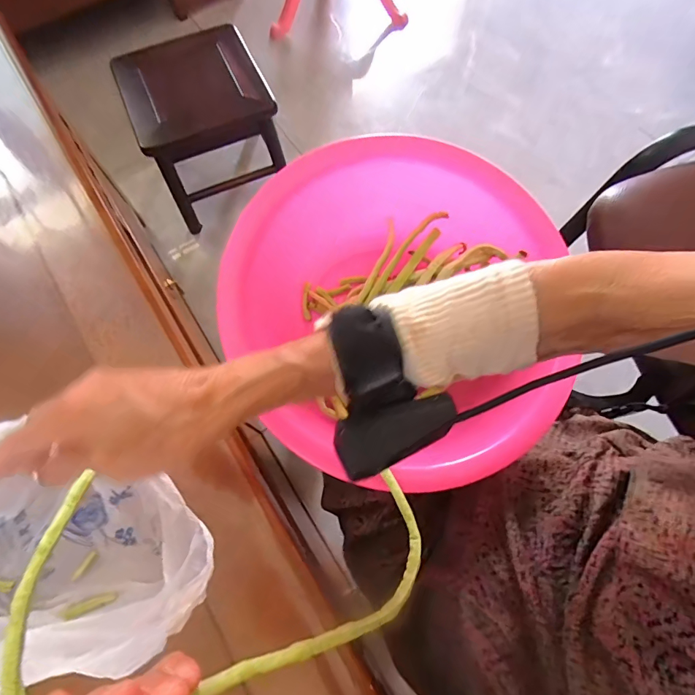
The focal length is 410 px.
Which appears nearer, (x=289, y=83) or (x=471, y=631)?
(x=471, y=631)

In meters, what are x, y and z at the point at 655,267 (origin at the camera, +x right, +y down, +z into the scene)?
(0.161, -0.042, 0.217)

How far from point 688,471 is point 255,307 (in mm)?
344

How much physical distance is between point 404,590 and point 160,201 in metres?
1.20

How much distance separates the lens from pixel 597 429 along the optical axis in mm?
446

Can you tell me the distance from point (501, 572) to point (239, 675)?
21.0cm

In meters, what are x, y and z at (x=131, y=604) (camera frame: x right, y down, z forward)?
(-0.165, 0.195, 0.315)

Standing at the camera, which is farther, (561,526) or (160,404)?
(561,526)

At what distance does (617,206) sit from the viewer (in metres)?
0.55

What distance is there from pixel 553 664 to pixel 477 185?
0.38 m

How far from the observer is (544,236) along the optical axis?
0.39 metres

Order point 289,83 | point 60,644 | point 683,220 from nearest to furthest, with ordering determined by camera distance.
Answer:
point 60,644 → point 683,220 → point 289,83

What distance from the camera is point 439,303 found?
0.23m

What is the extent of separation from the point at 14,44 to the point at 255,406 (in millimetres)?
715

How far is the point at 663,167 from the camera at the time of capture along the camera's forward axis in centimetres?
54.8

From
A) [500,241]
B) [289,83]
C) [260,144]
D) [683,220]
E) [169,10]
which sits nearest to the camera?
[500,241]

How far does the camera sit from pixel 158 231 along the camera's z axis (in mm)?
1183

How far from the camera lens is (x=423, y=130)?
117.0cm

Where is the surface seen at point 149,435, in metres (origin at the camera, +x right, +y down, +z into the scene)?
(-0.099, 0.044, 0.207)

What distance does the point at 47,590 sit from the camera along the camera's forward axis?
1.069ft

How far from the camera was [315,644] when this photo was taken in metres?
0.22

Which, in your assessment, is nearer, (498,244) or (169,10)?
(498,244)

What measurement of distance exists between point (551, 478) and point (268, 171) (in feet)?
2.80
